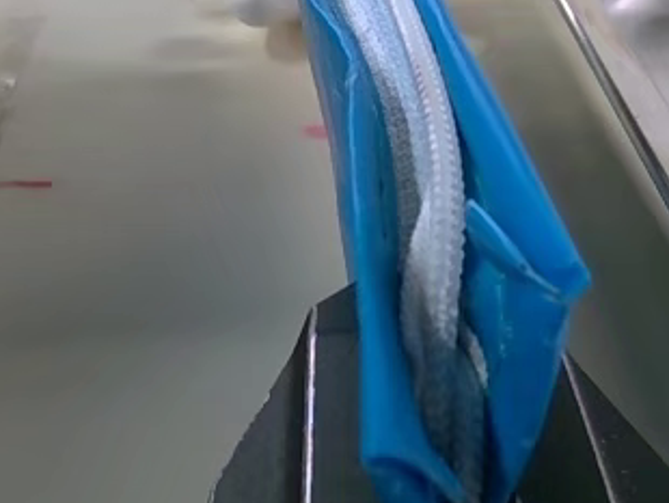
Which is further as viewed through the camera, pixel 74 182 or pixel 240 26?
pixel 240 26

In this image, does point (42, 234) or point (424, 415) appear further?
point (42, 234)

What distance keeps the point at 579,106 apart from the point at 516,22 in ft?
0.175

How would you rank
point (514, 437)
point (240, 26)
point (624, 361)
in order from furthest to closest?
point (240, 26), point (624, 361), point (514, 437)

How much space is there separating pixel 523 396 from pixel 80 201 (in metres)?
0.186

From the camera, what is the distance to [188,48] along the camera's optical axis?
290 millimetres

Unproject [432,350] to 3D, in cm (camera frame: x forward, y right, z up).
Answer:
(7.0, 0.8, -0.8)

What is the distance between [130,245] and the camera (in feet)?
0.706

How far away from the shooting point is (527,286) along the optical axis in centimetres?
6.6

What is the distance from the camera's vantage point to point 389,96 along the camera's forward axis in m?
0.092

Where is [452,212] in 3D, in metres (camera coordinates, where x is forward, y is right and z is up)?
(0.074, 0.010, 0.003)

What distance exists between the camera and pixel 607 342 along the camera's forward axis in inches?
6.71

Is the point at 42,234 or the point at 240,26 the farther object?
the point at 240,26

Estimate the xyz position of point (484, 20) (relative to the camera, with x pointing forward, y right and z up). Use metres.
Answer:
(0.284, 0.050, 0.077)

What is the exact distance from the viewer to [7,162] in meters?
0.247

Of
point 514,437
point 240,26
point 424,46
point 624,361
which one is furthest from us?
point 240,26

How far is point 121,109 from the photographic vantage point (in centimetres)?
26.4

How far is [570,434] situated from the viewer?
0.226 ft

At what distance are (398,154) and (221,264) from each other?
0.414 feet

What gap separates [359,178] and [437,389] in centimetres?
2.6

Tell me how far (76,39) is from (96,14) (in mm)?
20

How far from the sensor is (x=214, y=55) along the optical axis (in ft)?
0.935
